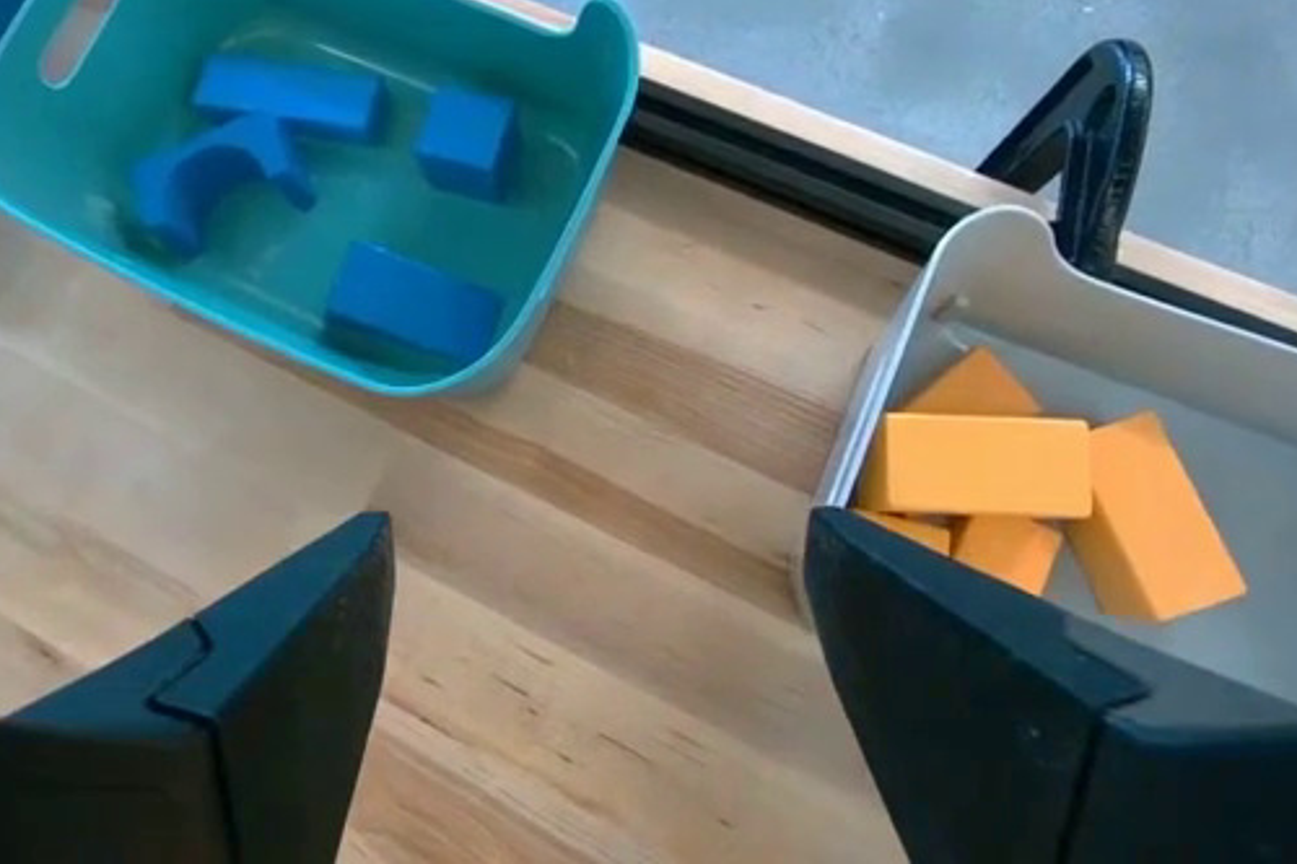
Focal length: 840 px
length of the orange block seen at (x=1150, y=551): 60 mm.
